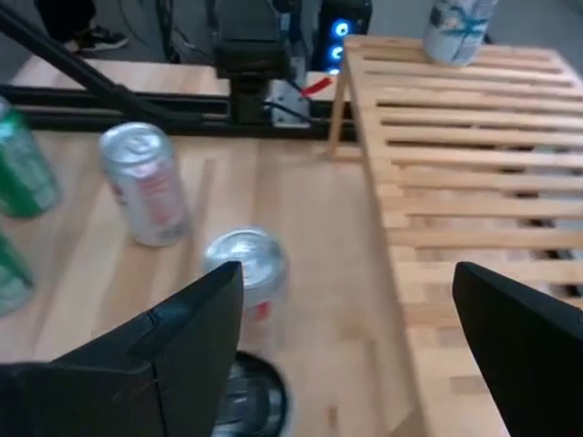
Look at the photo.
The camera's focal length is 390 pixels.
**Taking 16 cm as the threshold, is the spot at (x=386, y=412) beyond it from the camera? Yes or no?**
Yes

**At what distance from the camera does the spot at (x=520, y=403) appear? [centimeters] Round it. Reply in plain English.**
The spot at (x=520, y=403) sits 8 cm from the camera.

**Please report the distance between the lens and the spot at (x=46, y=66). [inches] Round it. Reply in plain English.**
The depth of the spot at (x=46, y=66) is 26 in.

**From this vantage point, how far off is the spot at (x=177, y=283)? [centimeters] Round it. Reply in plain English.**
The z-distance from the camera to the spot at (x=177, y=283) is 41 cm.

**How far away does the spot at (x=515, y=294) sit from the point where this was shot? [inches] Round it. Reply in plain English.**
From where the picture was taken, the spot at (x=515, y=294) is about 3 in away.

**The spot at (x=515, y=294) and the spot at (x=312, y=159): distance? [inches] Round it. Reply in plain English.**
The real-world distance between the spot at (x=515, y=294) and the spot at (x=312, y=159) is approximately 19 in.

